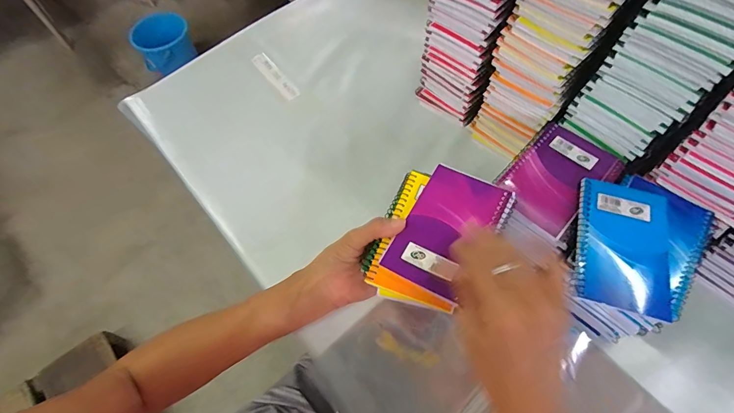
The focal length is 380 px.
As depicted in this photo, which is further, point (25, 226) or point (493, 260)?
point (25, 226)

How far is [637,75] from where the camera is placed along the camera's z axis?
0.37 meters

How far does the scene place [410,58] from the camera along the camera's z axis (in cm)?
63.9

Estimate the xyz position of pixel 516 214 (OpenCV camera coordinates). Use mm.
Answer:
(146, 7, 365)

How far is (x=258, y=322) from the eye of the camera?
37.5 cm

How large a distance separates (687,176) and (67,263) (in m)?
1.90

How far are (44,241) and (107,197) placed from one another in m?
0.28

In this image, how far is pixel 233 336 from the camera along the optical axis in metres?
0.38

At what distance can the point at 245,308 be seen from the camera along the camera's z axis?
1.250 ft

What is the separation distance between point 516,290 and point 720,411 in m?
0.33

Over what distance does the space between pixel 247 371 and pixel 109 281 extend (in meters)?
0.68

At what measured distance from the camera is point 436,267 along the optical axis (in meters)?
0.34

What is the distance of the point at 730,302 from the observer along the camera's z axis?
444 millimetres

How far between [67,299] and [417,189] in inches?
64.63

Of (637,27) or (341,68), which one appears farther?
(341,68)

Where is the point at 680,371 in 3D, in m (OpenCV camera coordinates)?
(0.348, 0.183, 0.418)

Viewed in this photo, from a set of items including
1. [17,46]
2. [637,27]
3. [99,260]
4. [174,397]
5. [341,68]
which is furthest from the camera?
[17,46]

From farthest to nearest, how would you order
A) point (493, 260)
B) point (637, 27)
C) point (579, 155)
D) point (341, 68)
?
point (341, 68) → point (579, 155) → point (637, 27) → point (493, 260)

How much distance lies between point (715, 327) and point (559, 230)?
9.60 inches

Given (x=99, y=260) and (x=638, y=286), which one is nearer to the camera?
(x=638, y=286)

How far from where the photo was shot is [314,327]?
1.467 ft

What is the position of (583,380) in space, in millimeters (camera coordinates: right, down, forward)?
(227, 182, 394)

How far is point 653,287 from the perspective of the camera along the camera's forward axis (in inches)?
13.51
